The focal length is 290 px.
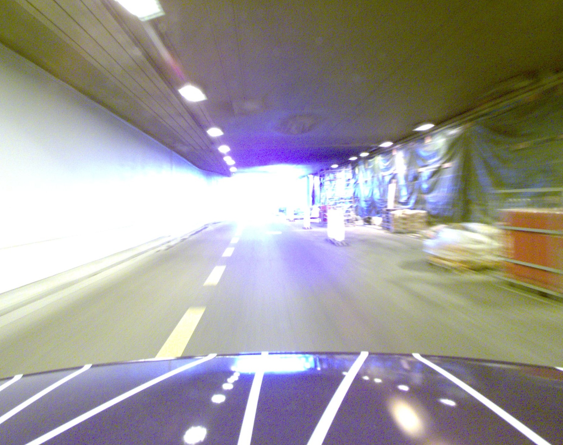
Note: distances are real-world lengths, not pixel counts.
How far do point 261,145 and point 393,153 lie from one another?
23.5 ft

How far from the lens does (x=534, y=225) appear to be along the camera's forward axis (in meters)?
4.47

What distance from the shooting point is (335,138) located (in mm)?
13420

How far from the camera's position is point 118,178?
8.93m

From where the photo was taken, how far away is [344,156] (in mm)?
19344

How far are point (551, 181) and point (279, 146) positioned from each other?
10.1 metres

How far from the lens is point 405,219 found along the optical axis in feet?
41.2

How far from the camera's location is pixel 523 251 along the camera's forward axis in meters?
4.75

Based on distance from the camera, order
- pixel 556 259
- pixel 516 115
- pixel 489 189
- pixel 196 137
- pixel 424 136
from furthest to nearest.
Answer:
pixel 424 136 → pixel 196 137 → pixel 489 189 → pixel 516 115 → pixel 556 259

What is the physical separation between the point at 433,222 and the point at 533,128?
509cm

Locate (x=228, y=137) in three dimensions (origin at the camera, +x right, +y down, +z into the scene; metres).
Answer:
(-2.27, -3.53, 11.98)

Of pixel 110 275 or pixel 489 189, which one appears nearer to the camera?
pixel 110 275

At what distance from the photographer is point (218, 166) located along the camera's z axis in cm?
2150

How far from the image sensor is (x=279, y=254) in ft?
30.6

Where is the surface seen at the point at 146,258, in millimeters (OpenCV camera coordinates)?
(-4316, 1127, 9168)

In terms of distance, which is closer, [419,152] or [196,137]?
[196,137]

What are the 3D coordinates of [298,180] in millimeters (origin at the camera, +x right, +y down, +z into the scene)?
(2479, -7018, 48265)

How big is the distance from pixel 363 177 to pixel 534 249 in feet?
52.9

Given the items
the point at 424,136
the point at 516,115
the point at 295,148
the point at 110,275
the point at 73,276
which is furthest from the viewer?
the point at 295,148

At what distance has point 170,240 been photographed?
497 inches

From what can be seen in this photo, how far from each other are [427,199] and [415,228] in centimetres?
166

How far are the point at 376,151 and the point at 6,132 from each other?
1666cm

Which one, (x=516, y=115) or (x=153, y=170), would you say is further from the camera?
(x=153, y=170)
